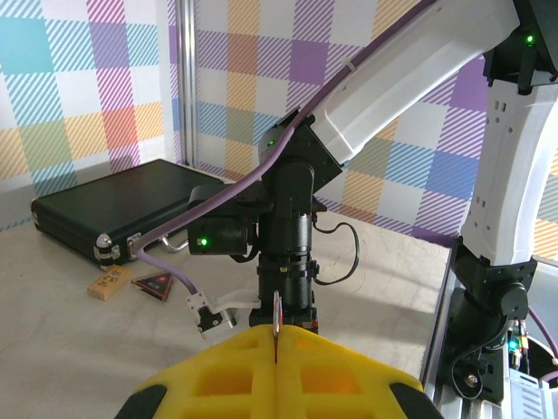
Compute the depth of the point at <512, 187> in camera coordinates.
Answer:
About 355 millimetres.
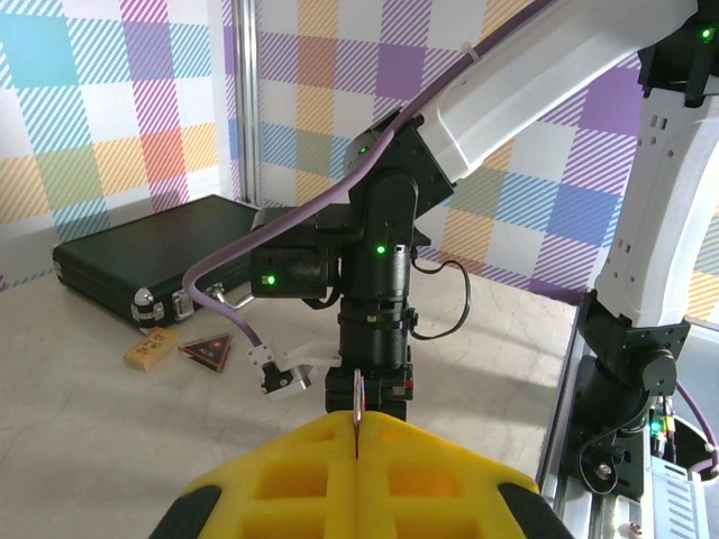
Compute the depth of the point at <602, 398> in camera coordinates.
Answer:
About 443 millimetres.
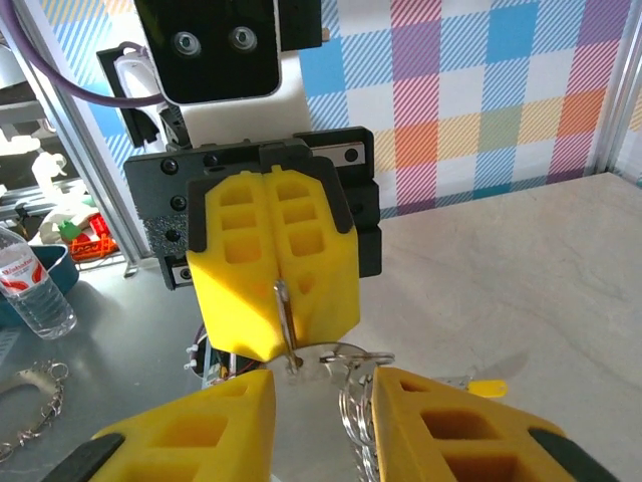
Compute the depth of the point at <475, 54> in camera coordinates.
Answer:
About 700 millimetres.
